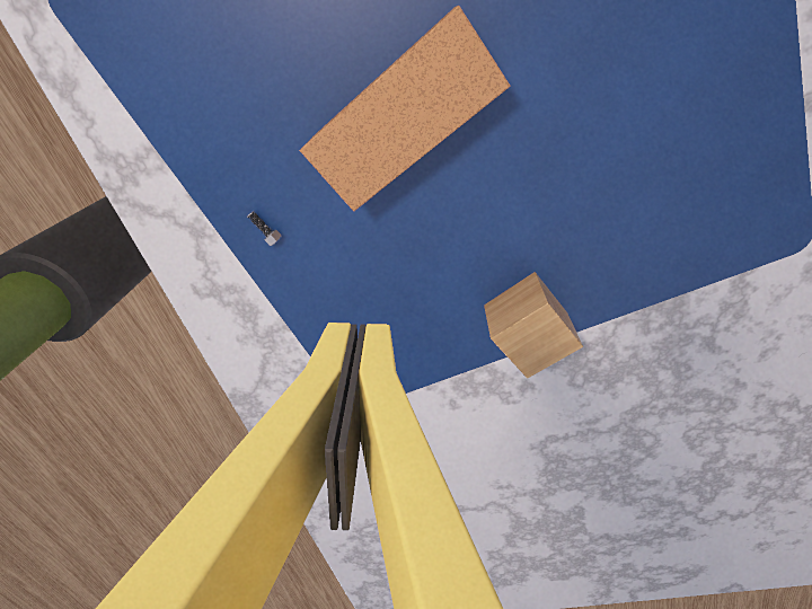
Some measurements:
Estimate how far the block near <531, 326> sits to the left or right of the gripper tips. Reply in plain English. That's 10.5 centimetres to the right.
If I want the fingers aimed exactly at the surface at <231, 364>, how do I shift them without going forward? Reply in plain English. 16.3 centimetres to the left and 21.3 centimetres down, roughly.
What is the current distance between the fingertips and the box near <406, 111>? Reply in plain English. Approximately 22.7 centimetres.
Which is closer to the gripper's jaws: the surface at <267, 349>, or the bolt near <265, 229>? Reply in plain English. It would be the bolt near <265, 229>.
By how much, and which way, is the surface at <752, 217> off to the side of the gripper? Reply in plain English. Probably 27.6 centimetres to the right.
